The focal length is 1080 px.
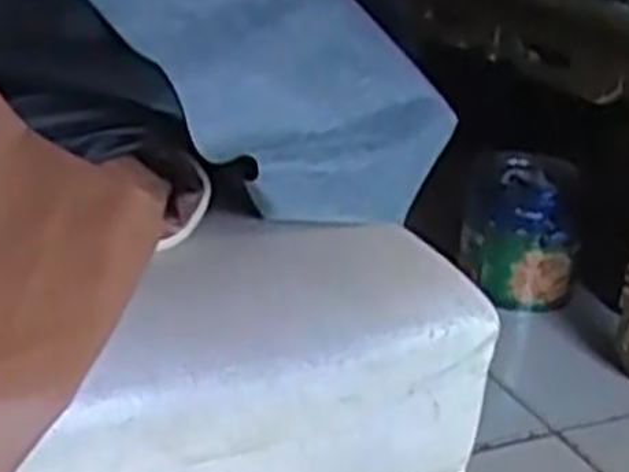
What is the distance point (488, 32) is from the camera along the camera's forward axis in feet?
4.75

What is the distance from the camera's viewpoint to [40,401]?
538 millimetres

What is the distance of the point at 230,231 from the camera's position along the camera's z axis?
2.336 feet

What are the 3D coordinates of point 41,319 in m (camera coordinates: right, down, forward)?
(-0.145, 0.044, 0.570)

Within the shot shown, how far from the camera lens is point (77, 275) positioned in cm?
59.4

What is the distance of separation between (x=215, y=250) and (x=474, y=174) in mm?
777

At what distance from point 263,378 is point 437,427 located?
12.8 centimetres

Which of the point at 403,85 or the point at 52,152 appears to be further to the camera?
the point at 403,85

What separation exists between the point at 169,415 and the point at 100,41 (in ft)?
0.83

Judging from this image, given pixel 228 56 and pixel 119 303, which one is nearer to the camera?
pixel 119 303

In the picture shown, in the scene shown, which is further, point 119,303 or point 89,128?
point 89,128

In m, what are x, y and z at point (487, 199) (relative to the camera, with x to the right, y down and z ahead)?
(0.221, -0.046, 1.391)

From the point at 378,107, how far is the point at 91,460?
333mm

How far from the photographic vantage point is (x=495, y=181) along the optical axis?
4.513 ft

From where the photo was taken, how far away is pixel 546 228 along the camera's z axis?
4.226 feet

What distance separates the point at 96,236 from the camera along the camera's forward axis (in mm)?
619

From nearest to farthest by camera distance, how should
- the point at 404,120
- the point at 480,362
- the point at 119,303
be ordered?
the point at 119,303 < the point at 480,362 < the point at 404,120

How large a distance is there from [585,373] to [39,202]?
2.428 feet

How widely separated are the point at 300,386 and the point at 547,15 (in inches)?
29.44

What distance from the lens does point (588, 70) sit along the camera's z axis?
1.22m

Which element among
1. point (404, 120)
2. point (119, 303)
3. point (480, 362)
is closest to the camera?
point (119, 303)

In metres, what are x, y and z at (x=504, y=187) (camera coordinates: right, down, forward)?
(0.237, -0.060, 1.350)

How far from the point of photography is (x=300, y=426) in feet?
1.99
